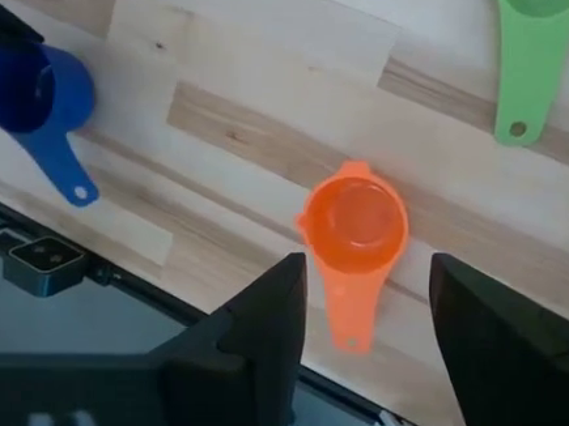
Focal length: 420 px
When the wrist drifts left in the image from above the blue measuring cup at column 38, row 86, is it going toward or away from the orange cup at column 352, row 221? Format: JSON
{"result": "away from"}
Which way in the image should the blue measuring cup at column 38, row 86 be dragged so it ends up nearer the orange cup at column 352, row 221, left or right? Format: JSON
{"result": "right"}
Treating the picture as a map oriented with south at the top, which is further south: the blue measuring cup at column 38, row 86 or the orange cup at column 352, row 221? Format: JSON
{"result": "the blue measuring cup"}
